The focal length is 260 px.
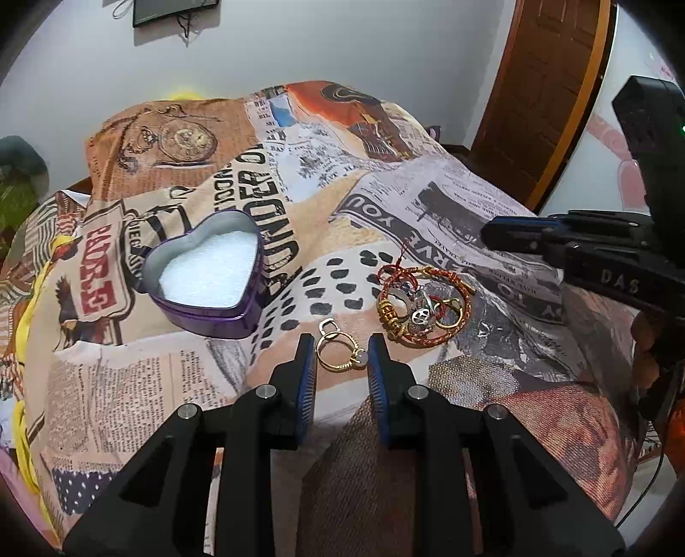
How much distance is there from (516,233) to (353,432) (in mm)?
140

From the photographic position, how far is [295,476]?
0.274 ft

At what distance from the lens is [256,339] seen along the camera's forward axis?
0.159 metres

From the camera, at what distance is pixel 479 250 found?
8.75 inches

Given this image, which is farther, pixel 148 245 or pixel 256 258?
pixel 148 245

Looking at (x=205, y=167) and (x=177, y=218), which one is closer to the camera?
(x=177, y=218)

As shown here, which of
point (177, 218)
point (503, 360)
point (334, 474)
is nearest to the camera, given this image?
point (334, 474)

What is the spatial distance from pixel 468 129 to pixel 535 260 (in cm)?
218.4

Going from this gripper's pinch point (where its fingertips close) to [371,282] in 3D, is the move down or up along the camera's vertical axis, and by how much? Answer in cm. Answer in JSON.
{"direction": "up", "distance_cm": 3.0}

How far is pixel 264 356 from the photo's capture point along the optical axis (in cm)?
13.1

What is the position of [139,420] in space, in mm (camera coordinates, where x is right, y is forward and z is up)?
(-130, 111, -93)

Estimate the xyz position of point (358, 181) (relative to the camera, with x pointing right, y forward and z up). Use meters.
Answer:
(0.015, 0.241, 0.090)

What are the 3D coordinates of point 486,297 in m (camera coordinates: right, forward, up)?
(0.098, 0.161, -0.015)

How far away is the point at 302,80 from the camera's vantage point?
1.093 meters

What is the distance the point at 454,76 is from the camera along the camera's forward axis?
1.347m

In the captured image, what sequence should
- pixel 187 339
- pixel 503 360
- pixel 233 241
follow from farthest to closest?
pixel 233 241 → pixel 187 339 → pixel 503 360

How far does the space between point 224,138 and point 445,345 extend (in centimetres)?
55.8

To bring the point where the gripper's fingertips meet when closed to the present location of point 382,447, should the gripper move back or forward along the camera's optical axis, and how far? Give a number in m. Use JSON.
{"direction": "back", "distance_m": 0.040}

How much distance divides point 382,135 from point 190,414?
0.565 m

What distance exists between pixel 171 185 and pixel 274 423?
0.439 meters

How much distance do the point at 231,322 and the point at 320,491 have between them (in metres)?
0.116

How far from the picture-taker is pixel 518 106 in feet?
4.191

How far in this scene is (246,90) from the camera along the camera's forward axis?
101.1 cm

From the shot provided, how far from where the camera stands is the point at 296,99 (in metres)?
0.580

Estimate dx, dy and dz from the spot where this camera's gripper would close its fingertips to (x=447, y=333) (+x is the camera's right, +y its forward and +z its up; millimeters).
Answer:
(60, 10, 2)

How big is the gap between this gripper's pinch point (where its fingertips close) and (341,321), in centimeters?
1.6

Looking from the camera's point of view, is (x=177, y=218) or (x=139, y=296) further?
(x=177, y=218)
